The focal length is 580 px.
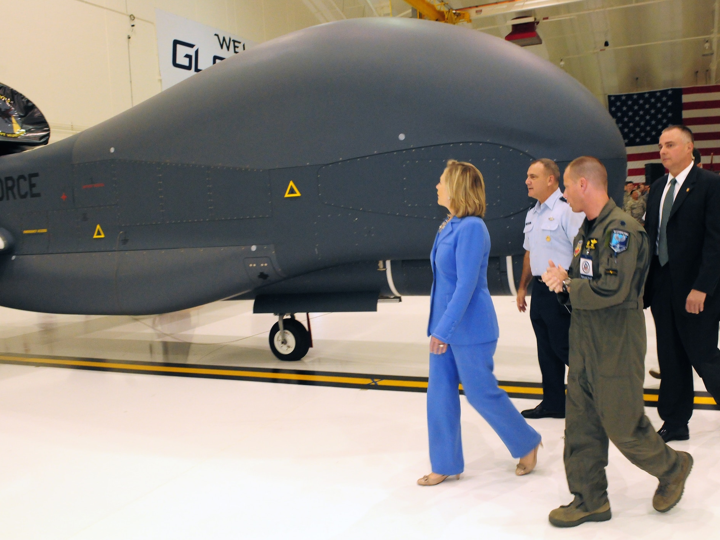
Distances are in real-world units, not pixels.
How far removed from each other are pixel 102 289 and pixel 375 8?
521 inches

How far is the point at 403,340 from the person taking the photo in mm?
6322

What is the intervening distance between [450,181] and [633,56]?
21.5 meters

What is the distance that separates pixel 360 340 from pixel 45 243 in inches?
136

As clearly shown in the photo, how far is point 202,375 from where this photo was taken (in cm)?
542

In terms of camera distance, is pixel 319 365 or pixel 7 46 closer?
pixel 319 365

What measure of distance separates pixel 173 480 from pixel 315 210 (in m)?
2.29

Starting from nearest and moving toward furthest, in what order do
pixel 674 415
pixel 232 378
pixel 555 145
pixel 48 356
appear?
pixel 674 415
pixel 555 145
pixel 232 378
pixel 48 356

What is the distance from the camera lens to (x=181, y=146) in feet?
16.6

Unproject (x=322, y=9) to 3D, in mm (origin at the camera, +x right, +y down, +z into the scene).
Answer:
(-1118, -7750, 17225)

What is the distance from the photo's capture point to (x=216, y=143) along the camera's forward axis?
16.1 feet

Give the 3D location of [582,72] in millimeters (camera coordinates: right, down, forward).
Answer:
(8627, -7659, 22389)

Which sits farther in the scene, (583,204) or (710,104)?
(710,104)

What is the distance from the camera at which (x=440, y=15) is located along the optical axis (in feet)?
49.4

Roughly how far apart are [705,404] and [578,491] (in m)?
2.01

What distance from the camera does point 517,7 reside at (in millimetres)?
14423

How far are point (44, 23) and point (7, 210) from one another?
5535mm

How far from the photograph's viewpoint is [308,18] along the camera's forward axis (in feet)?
57.4

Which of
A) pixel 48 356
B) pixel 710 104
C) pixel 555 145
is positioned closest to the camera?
pixel 555 145

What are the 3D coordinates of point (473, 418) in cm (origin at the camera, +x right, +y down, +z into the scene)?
(77, 101, 392)

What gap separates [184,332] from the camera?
297 inches

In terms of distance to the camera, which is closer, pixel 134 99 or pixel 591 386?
pixel 591 386

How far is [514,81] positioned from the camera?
422 cm
